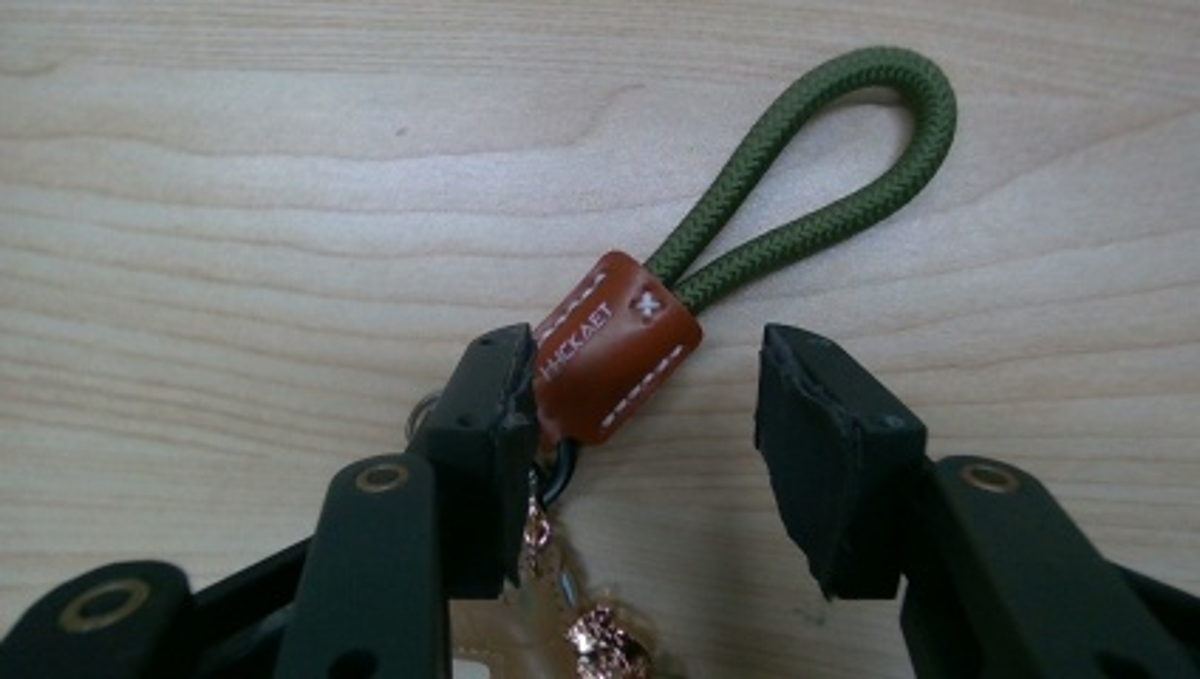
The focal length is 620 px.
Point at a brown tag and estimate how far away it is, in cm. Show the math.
Location: (618, 335)
Opposite edges: (553, 315), (641, 403)
Apparent size = √((641 - 553)² + (403 - 315)²) = 124 px
Actual size ≈ 2.4 cm
Distance = focal length · actual size / apparent size = 620 · 2.4 / 124 = 12.0 cm
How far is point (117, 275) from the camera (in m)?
0.140
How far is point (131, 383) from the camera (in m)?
0.139
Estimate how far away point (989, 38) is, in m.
0.120
